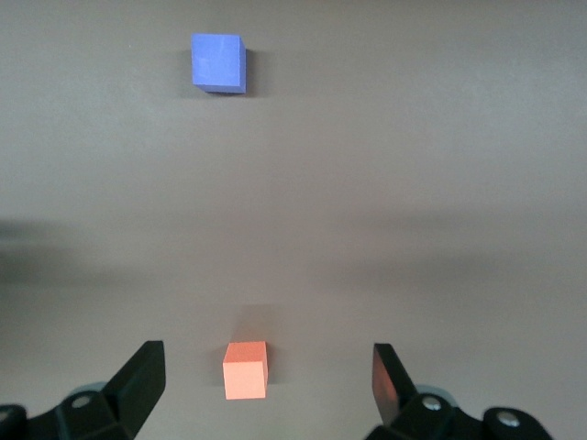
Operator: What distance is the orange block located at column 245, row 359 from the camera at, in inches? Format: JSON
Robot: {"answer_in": 21.0}
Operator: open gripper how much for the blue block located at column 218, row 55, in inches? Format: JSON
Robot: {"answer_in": 2.5}
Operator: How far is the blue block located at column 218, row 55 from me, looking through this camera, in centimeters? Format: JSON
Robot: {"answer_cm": 43.4}
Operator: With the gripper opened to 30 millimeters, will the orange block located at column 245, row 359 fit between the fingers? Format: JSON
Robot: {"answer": false}
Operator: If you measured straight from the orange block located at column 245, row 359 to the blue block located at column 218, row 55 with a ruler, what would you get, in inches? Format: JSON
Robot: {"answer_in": 16.7}
